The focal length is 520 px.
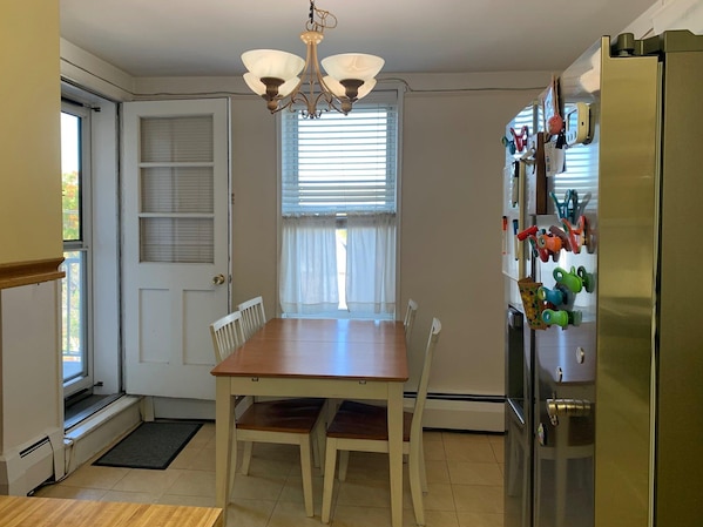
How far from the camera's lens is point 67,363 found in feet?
11.1

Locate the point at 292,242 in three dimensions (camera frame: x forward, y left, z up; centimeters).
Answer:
(347, 39, 14)

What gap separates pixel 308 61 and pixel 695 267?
1699mm

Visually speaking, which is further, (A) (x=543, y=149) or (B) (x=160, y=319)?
(B) (x=160, y=319)

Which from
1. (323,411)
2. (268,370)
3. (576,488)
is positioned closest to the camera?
(576,488)

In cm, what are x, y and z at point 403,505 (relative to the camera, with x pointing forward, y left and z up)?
(247, -25, -115)

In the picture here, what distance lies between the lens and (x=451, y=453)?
311cm

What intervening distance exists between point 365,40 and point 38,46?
2.26 meters

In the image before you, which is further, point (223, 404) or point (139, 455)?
point (139, 455)

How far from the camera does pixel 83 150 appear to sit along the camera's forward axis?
335cm

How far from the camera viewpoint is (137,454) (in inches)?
120

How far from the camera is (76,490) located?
263 cm

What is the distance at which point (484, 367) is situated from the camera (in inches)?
135

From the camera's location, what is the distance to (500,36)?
2.73 meters

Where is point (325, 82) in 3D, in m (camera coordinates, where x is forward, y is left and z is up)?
(2.21, 0.11, 0.77)

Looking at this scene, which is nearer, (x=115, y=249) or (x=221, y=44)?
(x=221, y=44)

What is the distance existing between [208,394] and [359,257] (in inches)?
52.4

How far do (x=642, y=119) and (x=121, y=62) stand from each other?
10.0ft

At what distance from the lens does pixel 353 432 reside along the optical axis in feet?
7.69

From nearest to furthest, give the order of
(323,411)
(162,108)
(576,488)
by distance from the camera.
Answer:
(576,488)
(323,411)
(162,108)

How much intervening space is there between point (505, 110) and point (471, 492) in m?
2.29

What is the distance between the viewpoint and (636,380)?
109 centimetres

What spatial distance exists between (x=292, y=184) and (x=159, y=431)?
184 centimetres
